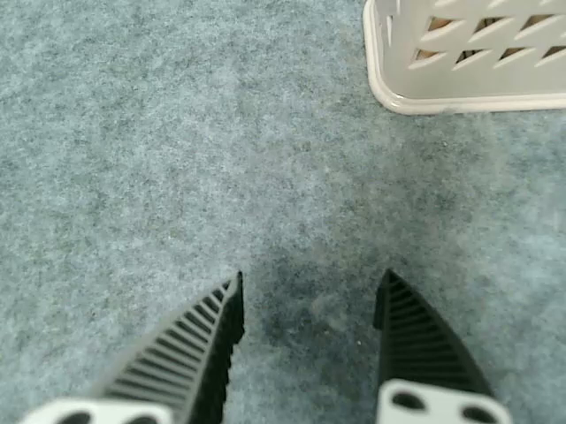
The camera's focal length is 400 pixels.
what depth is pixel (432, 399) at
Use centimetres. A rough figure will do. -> 7
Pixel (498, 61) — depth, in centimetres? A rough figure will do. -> 15
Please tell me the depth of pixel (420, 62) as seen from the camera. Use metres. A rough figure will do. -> 0.15
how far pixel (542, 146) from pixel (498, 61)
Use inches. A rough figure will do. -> 2
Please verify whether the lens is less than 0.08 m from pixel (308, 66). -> No.
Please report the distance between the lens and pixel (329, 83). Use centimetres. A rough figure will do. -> 19
